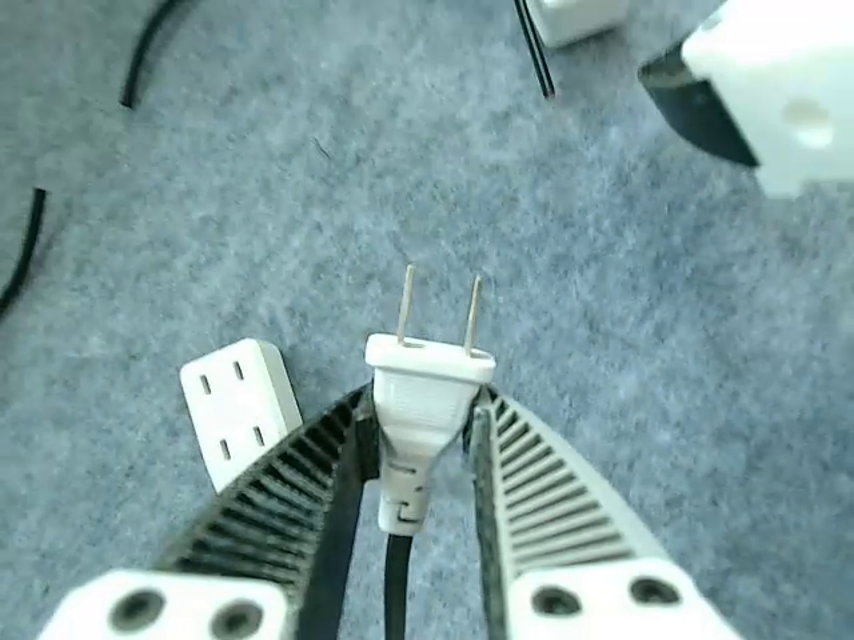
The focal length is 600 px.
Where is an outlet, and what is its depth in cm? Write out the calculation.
Pixel: (242, 407)
Edge pixels: (194, 428), (294, 394)
Apparent size = sqrt((294 - 194)^2 + (428 - 394)^2) = 106 px
Actual size ≈ 3.3 cm
Distance from the camera = focal length * actual size / apparent size = 600 * 3.3 / 106 = 18.7 cm
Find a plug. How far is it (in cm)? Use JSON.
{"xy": [430, 375], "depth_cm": 12.3}
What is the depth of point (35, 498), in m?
0.224
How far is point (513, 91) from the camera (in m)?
0.215
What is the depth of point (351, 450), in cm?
11.5
